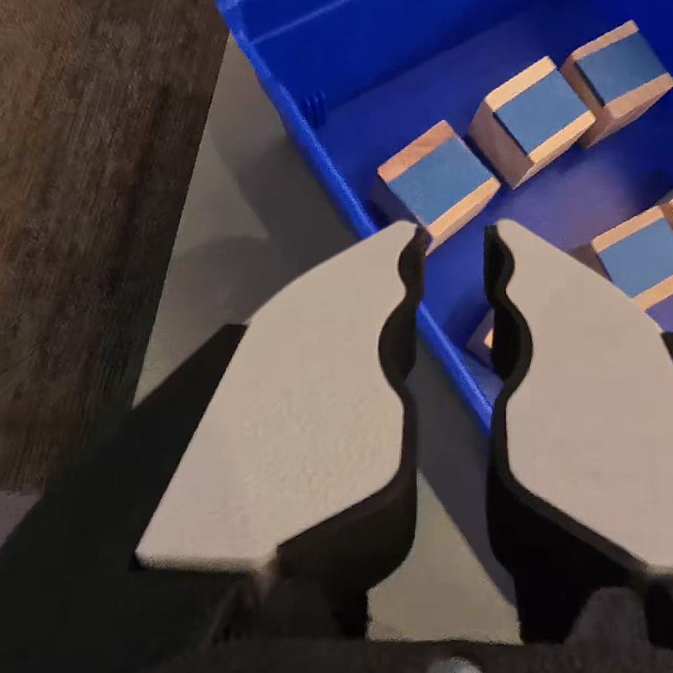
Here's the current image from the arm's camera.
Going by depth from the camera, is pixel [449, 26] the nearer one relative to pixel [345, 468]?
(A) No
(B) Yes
(A) No
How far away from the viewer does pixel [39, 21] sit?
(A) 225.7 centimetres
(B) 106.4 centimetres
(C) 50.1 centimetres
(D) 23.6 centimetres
(B) 106.4 centimetres
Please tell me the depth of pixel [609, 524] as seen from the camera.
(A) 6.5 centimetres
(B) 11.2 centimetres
(A) 6.5 centimetres
